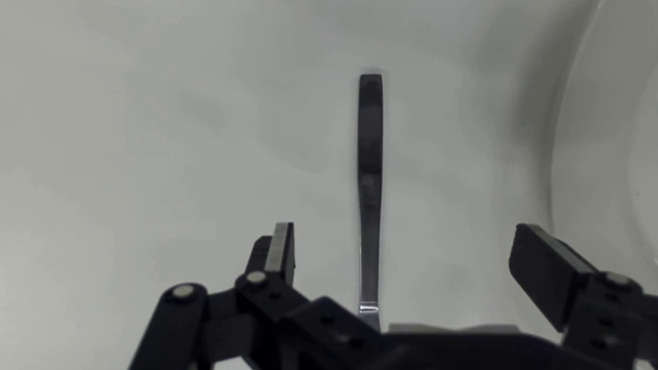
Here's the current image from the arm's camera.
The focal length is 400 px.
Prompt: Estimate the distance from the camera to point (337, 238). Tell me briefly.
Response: Around 7.7 inches.

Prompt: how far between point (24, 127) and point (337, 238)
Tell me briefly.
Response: Approximately 6.1 inches.

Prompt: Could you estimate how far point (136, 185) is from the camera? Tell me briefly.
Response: Roughly 7.4 inches from the viewpoint.

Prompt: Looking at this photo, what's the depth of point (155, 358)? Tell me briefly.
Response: Roughly 3.2 inches.

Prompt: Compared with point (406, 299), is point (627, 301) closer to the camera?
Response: yes

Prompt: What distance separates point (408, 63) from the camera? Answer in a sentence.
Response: It's about 7.1 inches away.

